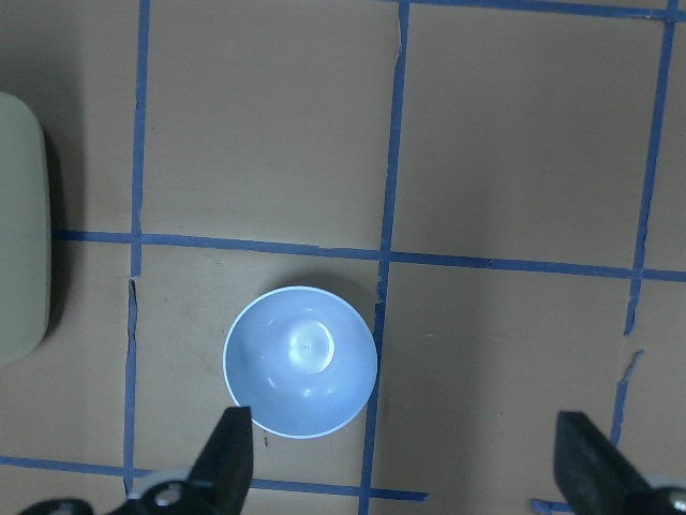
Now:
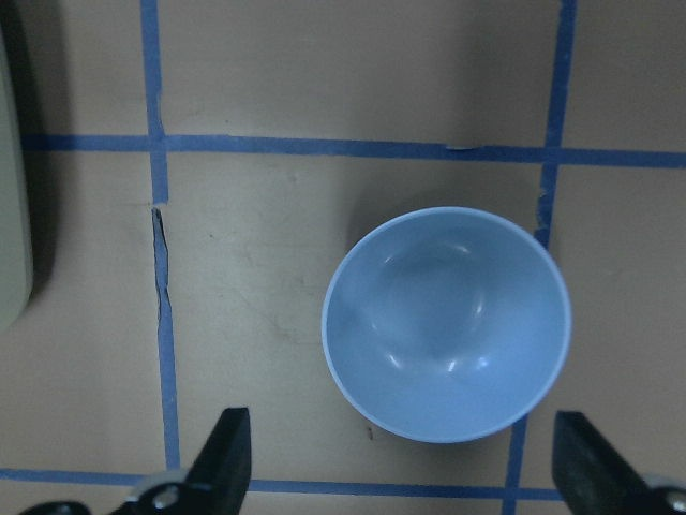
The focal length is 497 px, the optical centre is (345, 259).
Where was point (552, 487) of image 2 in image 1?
[398, 490]
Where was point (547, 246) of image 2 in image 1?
[383, 315]
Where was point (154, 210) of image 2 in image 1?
[131, 281]
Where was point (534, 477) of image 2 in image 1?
[381, 480]
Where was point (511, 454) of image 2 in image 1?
[367, 463]
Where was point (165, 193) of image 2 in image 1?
[139, 270]
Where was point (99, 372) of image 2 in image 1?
[83, 389]
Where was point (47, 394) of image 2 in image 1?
[47, 402]
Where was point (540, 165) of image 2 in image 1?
[378, 262]
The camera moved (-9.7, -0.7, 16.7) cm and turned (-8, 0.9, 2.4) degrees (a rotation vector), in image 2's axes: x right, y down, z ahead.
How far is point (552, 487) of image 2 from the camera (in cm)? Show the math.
Match in image 1: (398, 490)
Lens distortion: small
With the camera's turn undone = (398, 490) rotated by (8, -0.9, -2.4) degrees = (395, 408)
Shift in x = 395 - 552 = -157 px
Pixels from centre = 395 - 345 = 50 px
Depth = (focal length * move right - pixels from centre * move ahead) / shift = (497 * (-9.7) - 50 * 16.7) / (-157) = (-4820.9 - 835) / (-157) = -5655.9 / (-157) = 36.0 cm
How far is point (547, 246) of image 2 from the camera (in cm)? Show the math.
Match in image 1: (383, 315)
Lens distortion: small
With the camera's turn undone = (383, 315) rotated by (8, -0.9, -2.4) degrees = (376, 244)
Shift in x = 376 - 547 = -171 px
Pixels from centre = 376 - 345 = 31 px
Depth = (focal length * move right - pixels from centre * move ahead) / shift = (497 * (-9.7) - 31 * 16.7) / (-171) = (-4820.9 - 517.7) / (-171) = -5338.6 / (-171) = 31.2 cm
